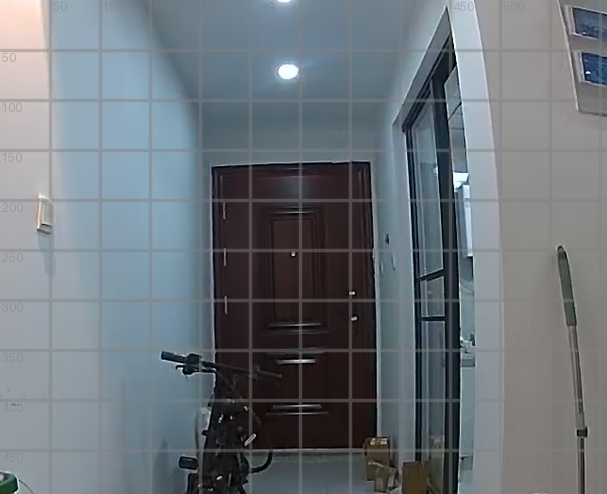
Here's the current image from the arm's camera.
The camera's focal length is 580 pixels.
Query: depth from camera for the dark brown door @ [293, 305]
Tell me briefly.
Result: I'd estimate 4.3 m.
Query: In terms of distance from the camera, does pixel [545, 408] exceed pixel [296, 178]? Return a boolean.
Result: False
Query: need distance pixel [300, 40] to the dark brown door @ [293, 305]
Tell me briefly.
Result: About 2.0 m, straight-line.
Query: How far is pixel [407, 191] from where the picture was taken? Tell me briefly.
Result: The camera is 3.4 m from pixel [407, 191].
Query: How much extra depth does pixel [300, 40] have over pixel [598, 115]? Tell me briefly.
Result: 1.3 m, approximately.
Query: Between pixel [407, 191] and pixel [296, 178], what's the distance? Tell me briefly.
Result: Close to 1.2 m.
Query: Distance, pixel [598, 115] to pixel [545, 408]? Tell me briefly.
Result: Best guess: 1.0 m.
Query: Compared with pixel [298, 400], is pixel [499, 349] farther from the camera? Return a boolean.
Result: False
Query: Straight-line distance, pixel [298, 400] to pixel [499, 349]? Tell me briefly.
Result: Approximately 2.7 m.
